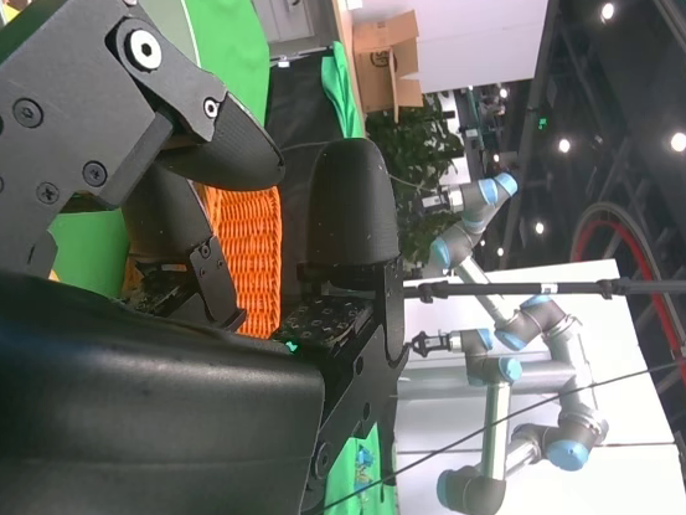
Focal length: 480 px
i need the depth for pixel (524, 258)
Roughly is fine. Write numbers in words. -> Six hundred twenty-one centimetres
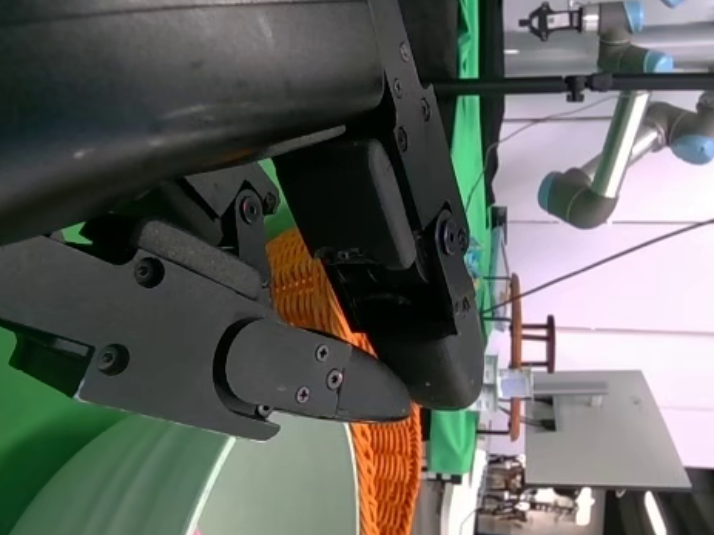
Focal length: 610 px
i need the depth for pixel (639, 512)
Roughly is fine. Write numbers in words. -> Five hundred eighty-one centimetres
